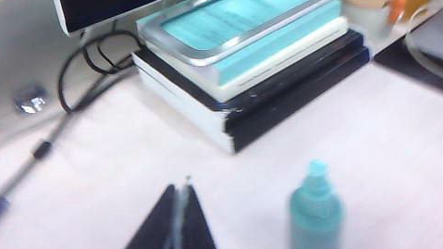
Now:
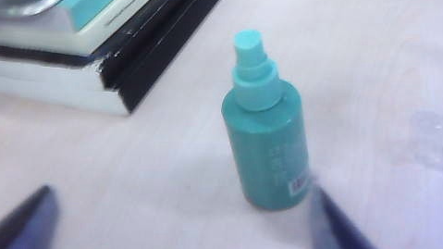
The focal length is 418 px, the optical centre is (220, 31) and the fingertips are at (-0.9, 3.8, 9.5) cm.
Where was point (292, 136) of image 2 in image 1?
[327, 240]
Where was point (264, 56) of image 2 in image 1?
[325, 182]
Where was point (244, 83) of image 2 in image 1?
[305, 194]
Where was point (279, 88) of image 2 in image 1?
[328, 208]
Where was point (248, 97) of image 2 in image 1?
[305, 203]
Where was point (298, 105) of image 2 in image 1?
[340, 221]
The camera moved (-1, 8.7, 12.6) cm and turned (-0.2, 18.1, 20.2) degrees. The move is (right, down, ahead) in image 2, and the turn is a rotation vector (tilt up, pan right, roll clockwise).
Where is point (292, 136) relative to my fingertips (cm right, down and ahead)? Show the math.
In image 1: (327, 240)
Lens distortion: small
With the camera's turn undone = (327, 240) rotated by (0.2, -18.1, -20.2) degrees = (257, 202)
Disparity in y = 202 - 136 = 66 px
Pixels from centre = 202 - 31 = 171 px
Depth = (focal length × move down - pixels from centre × move ahead) / disparity = (418 × 8.7 - 171 × 12.6) / 66 = (3636.6 - 2154.6) / 66 = 1482 / 66 = 22.5 cm
Right of the camera = (x - centre x) × depth / focal length = (292 - 220) × 22.5 / 418 = 3.9 cm
Down from the camera = (y - centre y) × depth / focal length = (136 - 31) × 22.5 / 418 = 5.7 cm
Offset = (right, down, depth) - fingertips = (3.9, 5.7, 22.5) - (-0.9, 3.8, 9.5) = (4.8, 1.9, 13.0) cm
Between the fingers? no
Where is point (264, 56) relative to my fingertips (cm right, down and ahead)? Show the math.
In image 1: (325, 182)
Lens distortion: small
With the camera's turn undone = (325, 182) rotated by (0.2, -18.1, -20.2) degrees = (236, 153)
Disparity in y = 153 - 56 = 97 px
Pixels from centre = 153 - 31 = 122 px
Depth = (focal length × move down - pixels from centre × move ahead) / disparity = (418 × 8.7 - 122 × 12.6) / 97 = (3636.6 - 1537.2) / 97 = 2099.4 / 97 = 21.6 cm
Right of the camera = (x - centre x) × depth / focal length = (264 - 220) × 21.6 / 418 = 2.3 cm
Down from the camera = (y - centre y) × depth / focal length = (56 - 31) × 21.6 / 418 = 1.3 cm
Offset = (right, down, depth) - fingertips = (2.3, 1.3, 21.6) - (-0.9, 3.8, 9.5) = (3.2, -2.5, 12.1) cm
Between the fingers? no
